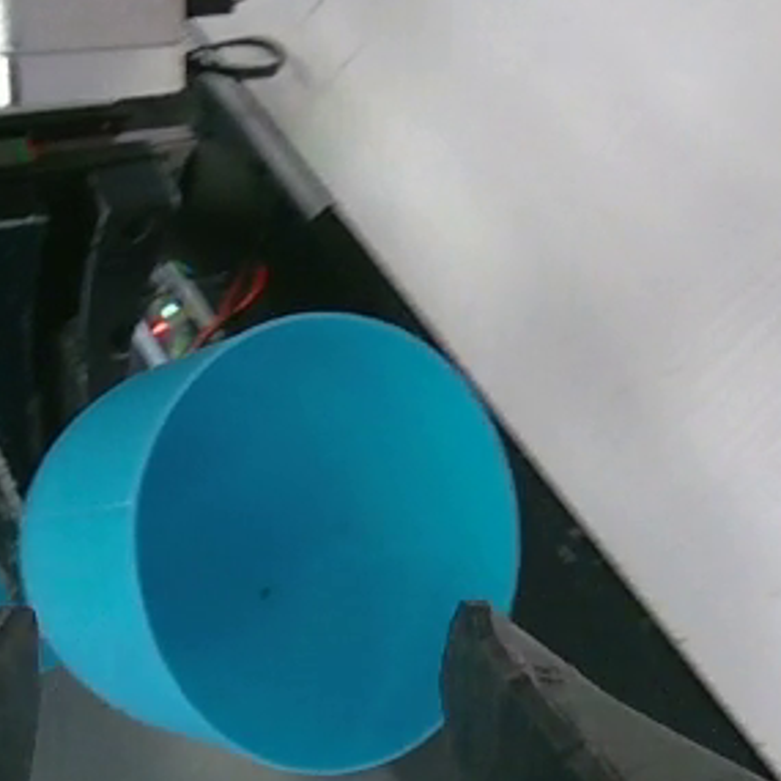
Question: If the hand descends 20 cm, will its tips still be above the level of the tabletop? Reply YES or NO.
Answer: YES

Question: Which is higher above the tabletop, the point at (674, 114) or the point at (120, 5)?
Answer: the point at (120, 5)

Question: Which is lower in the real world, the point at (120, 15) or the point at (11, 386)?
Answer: the point at (11, 386)

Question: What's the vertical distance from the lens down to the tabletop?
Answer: roughly 44.7 cm

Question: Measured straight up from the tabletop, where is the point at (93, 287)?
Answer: roughly 26.0 cm

